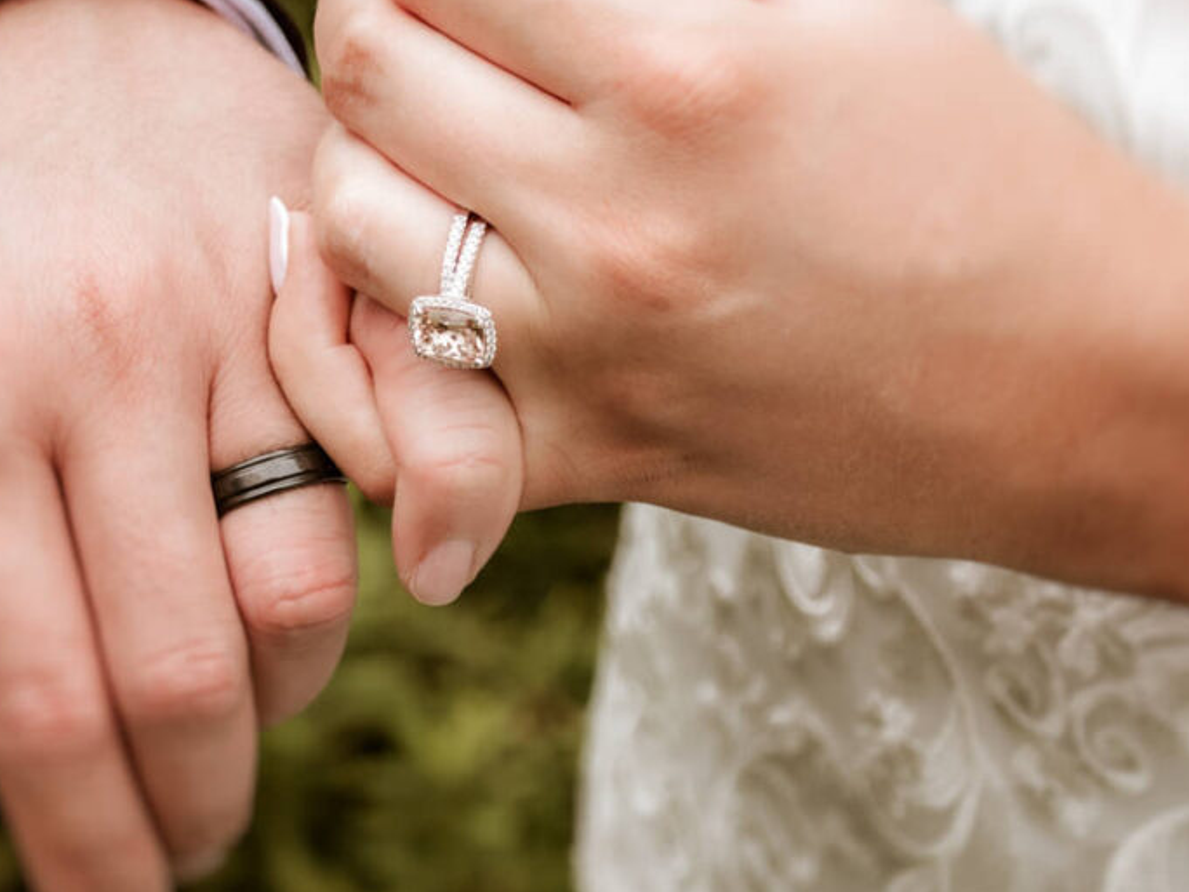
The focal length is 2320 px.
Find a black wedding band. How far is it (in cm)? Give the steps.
Position in the image: (273, 477)
Edge pixels: (212, 491), (332, 459)
Apparent size = sqrt((332 - 212)^2 + (491 - 459)^2) = 124 px
True size: about 2.1 cm
Depth = focal length * true size / apparent size = 2320 * 2.1 / 124 = 39.3 cm
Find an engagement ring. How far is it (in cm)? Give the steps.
Position in the image: (454, 308)
Edge pixels: (451, 366), (463, 213)
Apparent size = sqrt((463 - 451)^2 + (366 - 213)^2) = 153 px
True size: about 2.4 cm
Depth = focal length * true size / apparent size = 2320 * 2.4 / 153 = 36.4 cm
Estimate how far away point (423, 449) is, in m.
0.369
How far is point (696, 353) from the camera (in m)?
0.350
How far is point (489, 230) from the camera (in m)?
0.365
